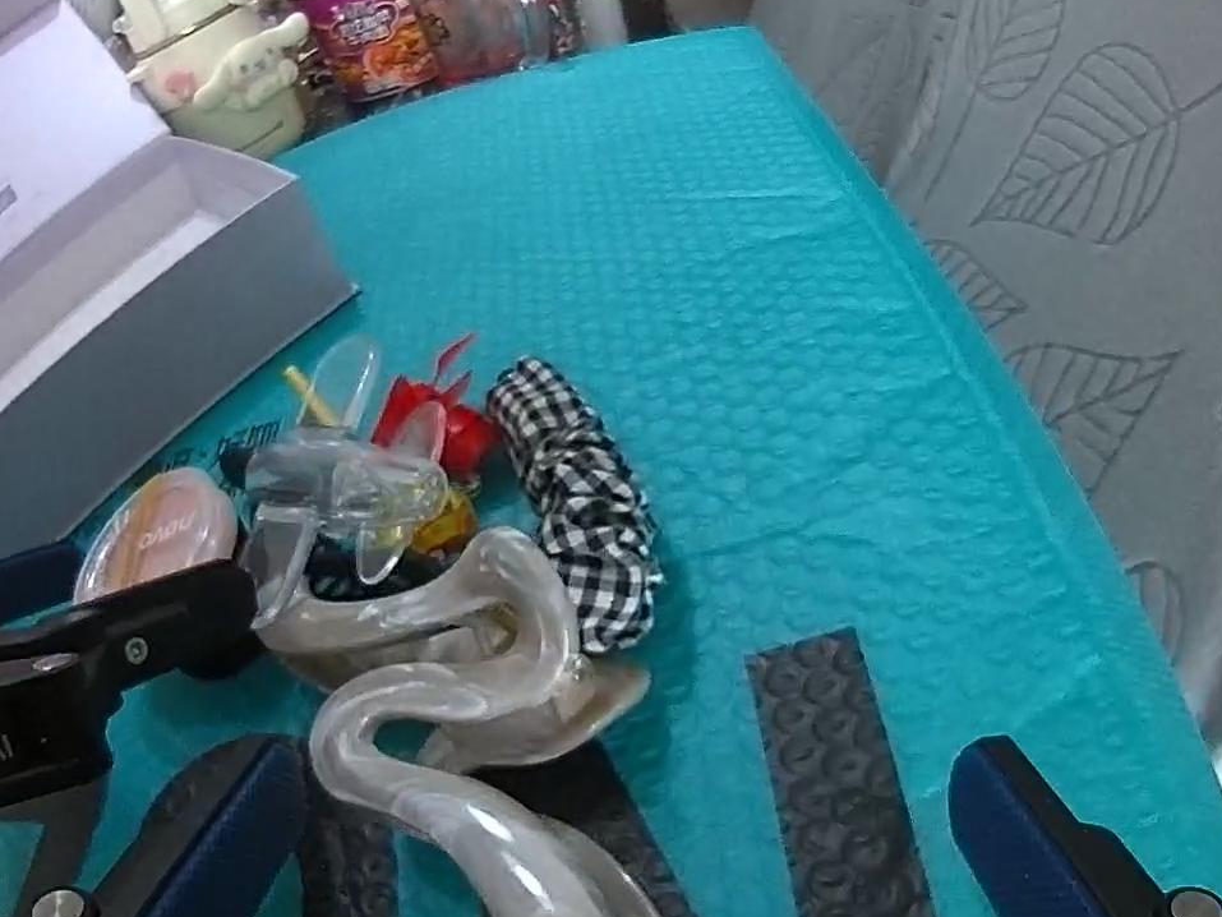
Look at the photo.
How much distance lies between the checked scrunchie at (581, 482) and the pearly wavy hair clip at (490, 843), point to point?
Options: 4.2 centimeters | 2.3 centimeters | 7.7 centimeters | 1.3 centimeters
7.7 centimeters
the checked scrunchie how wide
2.2 centimeters
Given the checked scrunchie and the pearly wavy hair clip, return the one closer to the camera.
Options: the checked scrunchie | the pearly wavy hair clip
the pearly wavy hair clip
